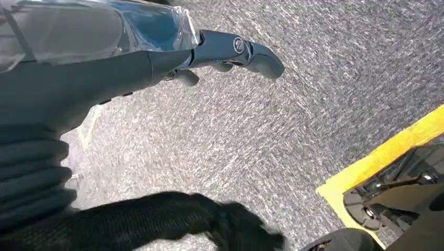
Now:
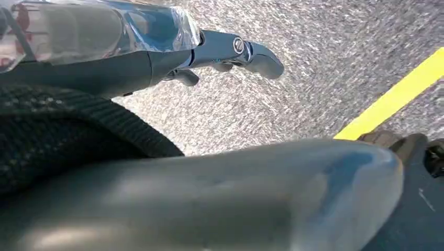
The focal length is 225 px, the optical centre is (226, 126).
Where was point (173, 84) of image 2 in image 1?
[203, 80]
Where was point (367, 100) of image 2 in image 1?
[423, 107]
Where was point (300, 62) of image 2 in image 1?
[343, 62]
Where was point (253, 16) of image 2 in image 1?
[293, 11]
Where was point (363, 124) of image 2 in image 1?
[414, 134]
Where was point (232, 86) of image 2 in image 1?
[265, 85]
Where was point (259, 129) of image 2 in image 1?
[291, 132]
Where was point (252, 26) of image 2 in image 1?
[291, 22]
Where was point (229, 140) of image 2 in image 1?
[258, 141]
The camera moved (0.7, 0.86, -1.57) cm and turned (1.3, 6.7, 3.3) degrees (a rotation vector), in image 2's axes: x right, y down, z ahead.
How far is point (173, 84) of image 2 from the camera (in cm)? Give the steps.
Match in image 1: (203, 80)
Lens distortion: small
Without the rotation = (203, 80) rotated by (-1.3, -6.7, -3.3) degrees = (174, 87)
Parallax in y = 87 − 84 = 3 px, too small to triangulate
Estimated depth ≈ 51.7 cm
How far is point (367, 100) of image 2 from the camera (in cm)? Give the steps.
Match in image 1: (423, 107)
Lens distortion: small
Without the rotation = (423, 107) rotated by (-1.3, -6.7, -3.3) degrees = (379, 104)
Parallax in x = 379 − 367 = 12 px
Pixels from centre = 379 − 226 = 153 px
Depth = (focal length × move right − pixels from centre × move ahead) ÷ parallax = (225 × 0.7 − 153 × (-1.57)) ÷ 12 = (157.5 − (-240.21)) ÷ 12 = 397.71 ÷ 12 = 33.1 cm
